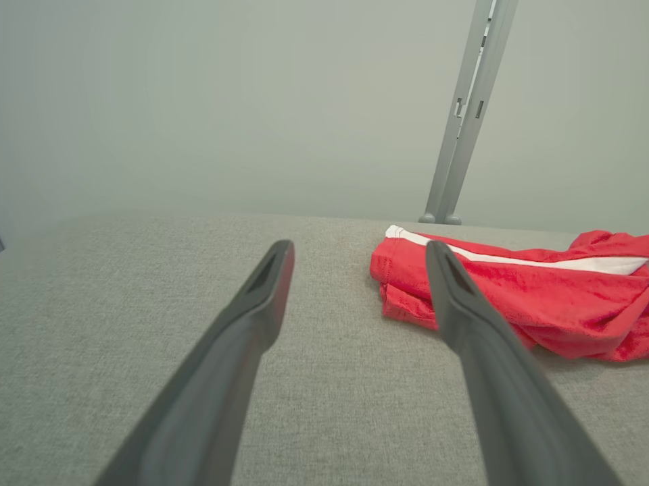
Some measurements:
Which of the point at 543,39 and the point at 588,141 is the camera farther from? The point at 588,141
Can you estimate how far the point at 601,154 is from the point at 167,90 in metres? About 0.939m
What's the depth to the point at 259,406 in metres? About 0.208m
